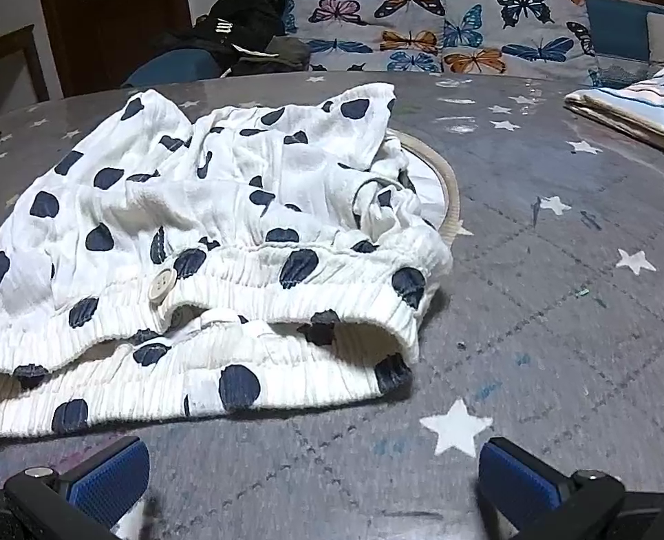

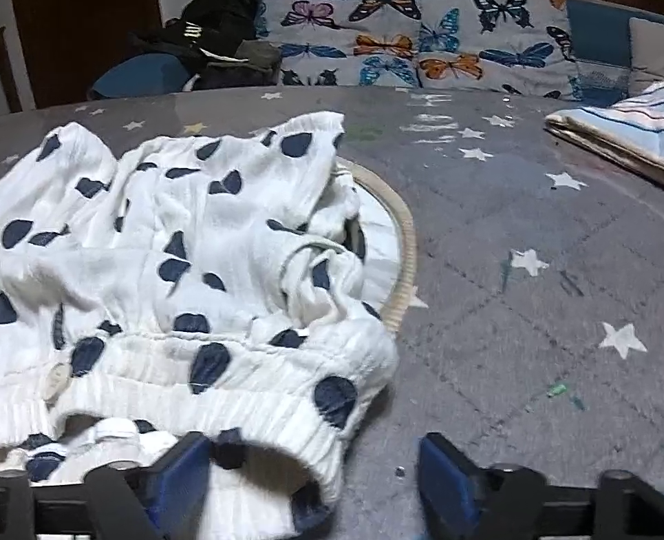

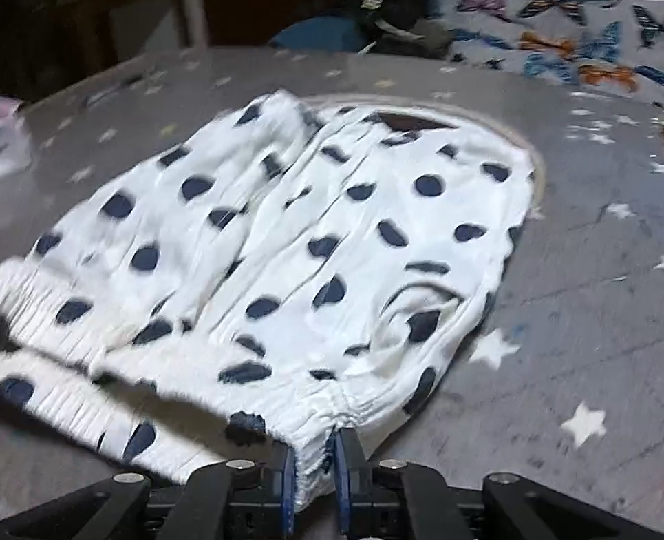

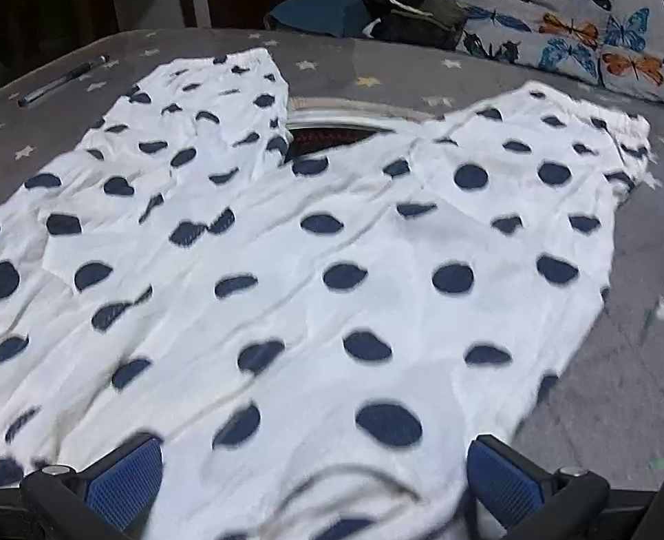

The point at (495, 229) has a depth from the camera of 25 centimetres.
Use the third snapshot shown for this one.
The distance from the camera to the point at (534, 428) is 19 centimetres.
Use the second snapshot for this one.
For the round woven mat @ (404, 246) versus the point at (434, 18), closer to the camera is the round woven mat @ (404, 246).
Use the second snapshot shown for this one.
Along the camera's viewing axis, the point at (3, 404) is 17 centimetres out.
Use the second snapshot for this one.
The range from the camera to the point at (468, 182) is 33 centimetres.
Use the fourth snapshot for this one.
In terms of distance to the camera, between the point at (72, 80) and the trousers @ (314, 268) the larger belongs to the point at (72, 80).
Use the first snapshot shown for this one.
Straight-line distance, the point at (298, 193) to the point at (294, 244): 4 centimetres.
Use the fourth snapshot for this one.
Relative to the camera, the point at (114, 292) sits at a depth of 23 centimetres.
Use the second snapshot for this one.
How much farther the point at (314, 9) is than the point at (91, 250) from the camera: 149 centimetres.
